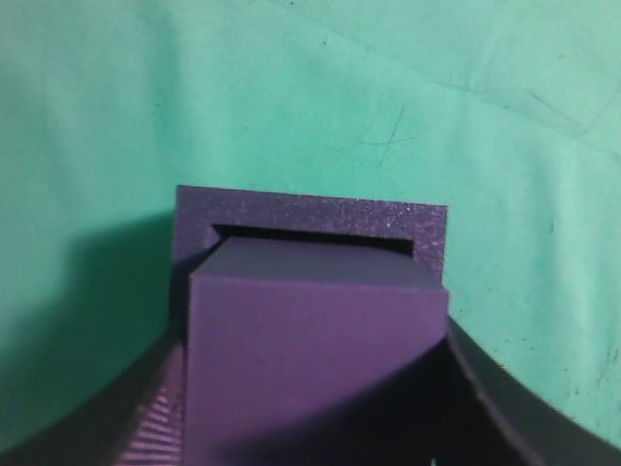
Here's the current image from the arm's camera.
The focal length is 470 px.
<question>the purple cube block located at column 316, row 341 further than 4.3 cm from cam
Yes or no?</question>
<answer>Yes</answer>
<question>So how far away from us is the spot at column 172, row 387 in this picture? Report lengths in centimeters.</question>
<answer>9.1</answer>
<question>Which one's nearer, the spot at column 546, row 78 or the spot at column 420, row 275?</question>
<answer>spot at column 420, row 275</answer>
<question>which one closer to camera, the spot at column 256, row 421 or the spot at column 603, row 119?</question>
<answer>spot at column 256, row 421</answer>
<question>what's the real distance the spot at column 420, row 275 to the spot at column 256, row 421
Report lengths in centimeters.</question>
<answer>4.9</answer>
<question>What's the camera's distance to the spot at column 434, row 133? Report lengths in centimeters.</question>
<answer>22.5</answer>
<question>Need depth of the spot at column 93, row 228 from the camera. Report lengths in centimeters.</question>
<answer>23.0</answer>
